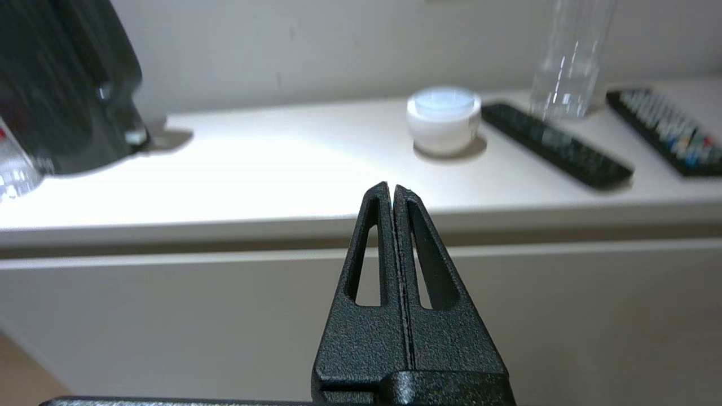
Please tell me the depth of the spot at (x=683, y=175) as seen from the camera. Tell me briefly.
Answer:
Approximately 0.339 m.
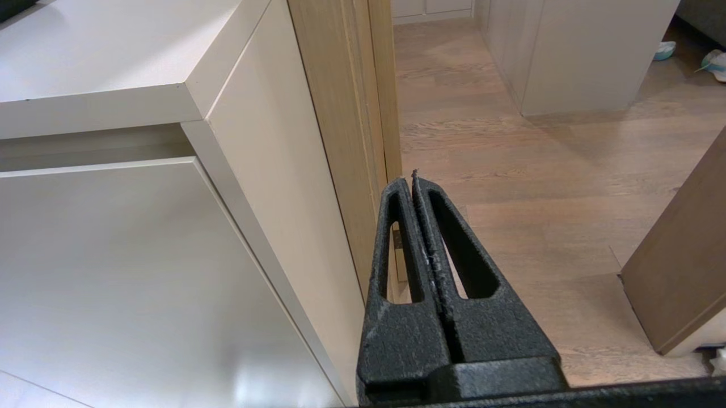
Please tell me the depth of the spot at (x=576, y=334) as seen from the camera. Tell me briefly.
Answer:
Approximately 0.923 m.
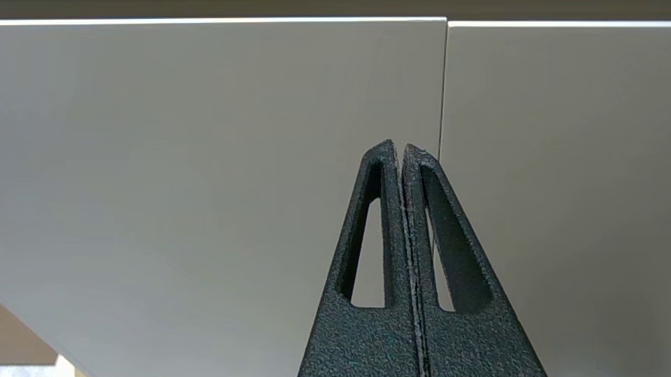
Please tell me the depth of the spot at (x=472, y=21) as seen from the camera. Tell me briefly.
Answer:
Approximately 0.263 m.
